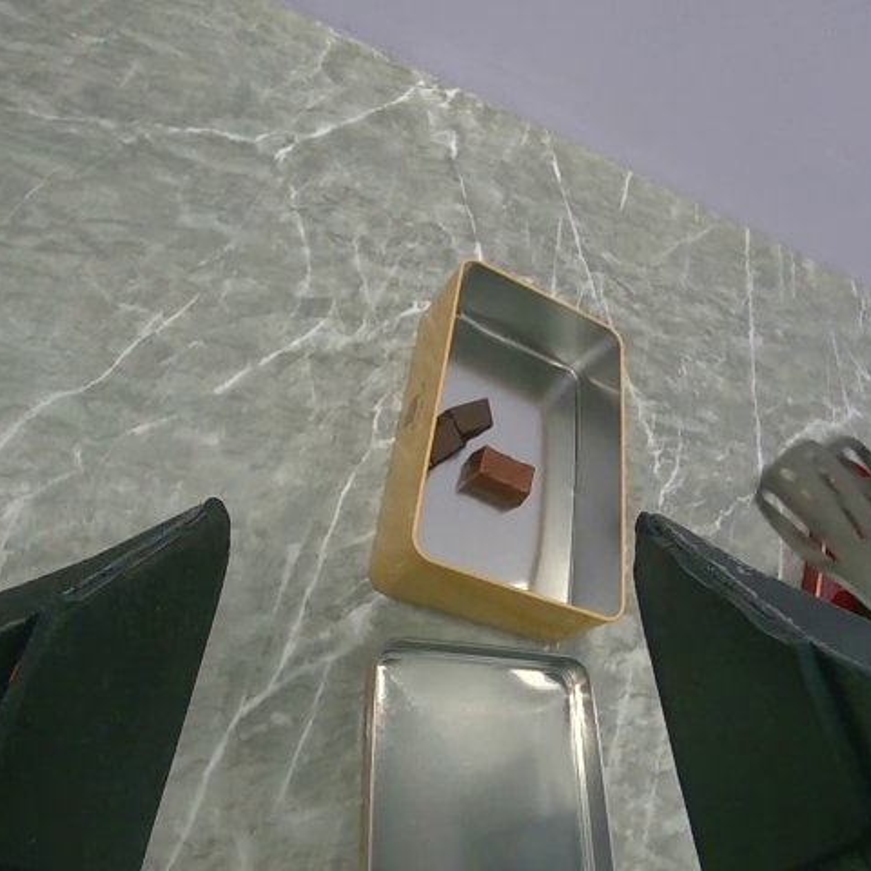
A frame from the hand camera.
- Position of the dark chunk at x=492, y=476 w.r.t. the fingertips, camera axes x right, y down, z forward, in m.
= 0.025, 0.002, 0.233
